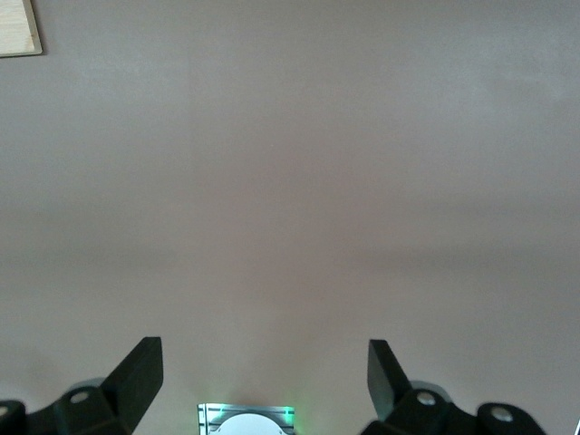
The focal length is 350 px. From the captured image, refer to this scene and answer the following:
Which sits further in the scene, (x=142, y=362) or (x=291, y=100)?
(x=291, y=100)

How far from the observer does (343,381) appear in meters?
0.685

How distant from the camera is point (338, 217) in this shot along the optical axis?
59.2 centimetres

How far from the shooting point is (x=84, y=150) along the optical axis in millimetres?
570

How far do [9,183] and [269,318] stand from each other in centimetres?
50.5

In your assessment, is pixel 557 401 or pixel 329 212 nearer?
pixel 329 212

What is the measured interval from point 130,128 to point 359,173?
0.374 metres

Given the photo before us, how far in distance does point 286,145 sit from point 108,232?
346 mm

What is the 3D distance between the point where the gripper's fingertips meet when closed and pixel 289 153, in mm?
433

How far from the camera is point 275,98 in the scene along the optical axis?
0.541 meters

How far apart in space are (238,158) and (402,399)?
19.72 inches

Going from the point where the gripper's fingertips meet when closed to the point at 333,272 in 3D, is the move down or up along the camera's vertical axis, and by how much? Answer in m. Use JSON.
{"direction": "down", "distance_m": 0.035}

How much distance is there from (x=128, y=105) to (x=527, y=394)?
903mm

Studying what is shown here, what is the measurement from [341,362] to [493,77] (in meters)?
0.554

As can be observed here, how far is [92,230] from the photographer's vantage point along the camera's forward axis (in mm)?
609

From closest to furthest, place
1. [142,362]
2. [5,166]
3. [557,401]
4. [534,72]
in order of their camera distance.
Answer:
[142,362], [534,72], [5,166], [557,401]

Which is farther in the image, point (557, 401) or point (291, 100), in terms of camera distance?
point (557, 401)

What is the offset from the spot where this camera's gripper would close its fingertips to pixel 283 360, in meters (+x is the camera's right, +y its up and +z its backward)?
(-0.007, -0.213, -0.510)

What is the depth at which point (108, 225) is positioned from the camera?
1.987 ft

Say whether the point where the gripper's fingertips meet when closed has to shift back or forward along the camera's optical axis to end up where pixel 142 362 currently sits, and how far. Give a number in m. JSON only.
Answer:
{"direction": "back", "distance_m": 0.034}

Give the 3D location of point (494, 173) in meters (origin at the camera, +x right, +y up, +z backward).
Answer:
(0.328, 0.074, -0.565)

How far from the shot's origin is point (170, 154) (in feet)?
1.866

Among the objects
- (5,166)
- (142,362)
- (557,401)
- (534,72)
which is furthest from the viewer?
(557,401)

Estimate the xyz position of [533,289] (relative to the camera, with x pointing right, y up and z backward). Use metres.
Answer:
(0.431, -0.126, -0.621)

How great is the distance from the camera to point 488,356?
0.662 m

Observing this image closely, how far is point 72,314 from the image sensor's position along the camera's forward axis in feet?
2.155

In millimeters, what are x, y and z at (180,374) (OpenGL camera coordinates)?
(-221, -308, -690)
